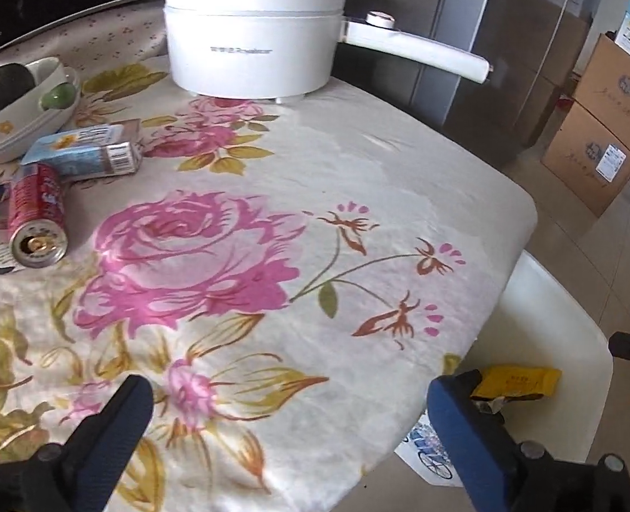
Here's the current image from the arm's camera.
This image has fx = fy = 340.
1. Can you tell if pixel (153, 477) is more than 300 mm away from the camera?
no
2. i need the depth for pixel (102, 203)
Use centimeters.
25.1 cm, roughly.
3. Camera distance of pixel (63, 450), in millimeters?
About 57 mm.
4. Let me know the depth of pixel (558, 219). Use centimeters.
86.4 cm from the camera.
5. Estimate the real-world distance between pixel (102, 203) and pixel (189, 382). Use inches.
It comes to 7.0 in.
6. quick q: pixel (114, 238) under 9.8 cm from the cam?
no
